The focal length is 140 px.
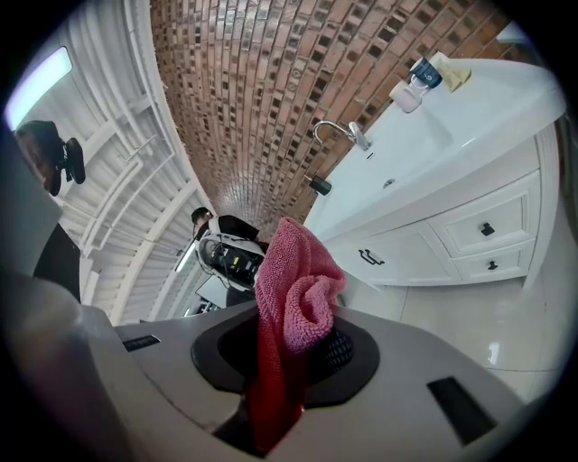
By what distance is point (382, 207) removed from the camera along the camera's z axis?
287mm

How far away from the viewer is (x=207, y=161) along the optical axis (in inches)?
54.82

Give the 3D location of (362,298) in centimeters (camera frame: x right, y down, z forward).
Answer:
(66.2, 59.7, 107.4)

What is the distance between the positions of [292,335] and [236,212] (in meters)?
2.609

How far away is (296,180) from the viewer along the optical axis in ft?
3.580

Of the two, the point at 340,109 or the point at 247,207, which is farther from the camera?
the point at 247,207

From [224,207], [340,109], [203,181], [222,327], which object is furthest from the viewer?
[224,207]

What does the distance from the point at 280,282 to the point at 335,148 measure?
2.805 ft

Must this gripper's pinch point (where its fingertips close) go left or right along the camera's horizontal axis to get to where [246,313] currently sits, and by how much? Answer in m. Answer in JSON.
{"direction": "left", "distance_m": 0.020}

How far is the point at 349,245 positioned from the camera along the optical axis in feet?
1.937

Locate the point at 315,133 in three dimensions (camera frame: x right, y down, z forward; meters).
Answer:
(0.138, -0.517, 0.613)

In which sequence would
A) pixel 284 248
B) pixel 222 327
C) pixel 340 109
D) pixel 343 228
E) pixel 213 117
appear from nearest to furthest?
pixel 222 327
pixel 284 248
pixel 343 228
pixel 340 109
pixel 213 117

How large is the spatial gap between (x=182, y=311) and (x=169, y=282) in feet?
3.816

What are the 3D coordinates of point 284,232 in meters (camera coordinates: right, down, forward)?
(-0.004, 0.000, 0.106)

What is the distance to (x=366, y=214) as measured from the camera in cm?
33.1

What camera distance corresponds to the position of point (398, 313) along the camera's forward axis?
0.705 m

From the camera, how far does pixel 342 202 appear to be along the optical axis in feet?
1.986

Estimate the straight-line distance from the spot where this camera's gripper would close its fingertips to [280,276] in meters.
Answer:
0.026

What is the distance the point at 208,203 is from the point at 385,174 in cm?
332.9

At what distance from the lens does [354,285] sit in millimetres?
1245

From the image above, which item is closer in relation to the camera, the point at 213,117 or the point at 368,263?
the point at 368,263

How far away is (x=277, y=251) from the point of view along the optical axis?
10.0cm

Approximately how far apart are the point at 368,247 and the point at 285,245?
0.542 m

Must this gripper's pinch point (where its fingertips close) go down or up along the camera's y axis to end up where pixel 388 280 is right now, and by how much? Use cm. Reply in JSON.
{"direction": "down", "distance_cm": 23.6}

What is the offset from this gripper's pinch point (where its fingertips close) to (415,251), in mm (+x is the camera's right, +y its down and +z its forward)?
(458, 15, 274)

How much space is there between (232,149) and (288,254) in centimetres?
133.4

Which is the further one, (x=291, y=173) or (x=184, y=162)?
(x=184, y=162)
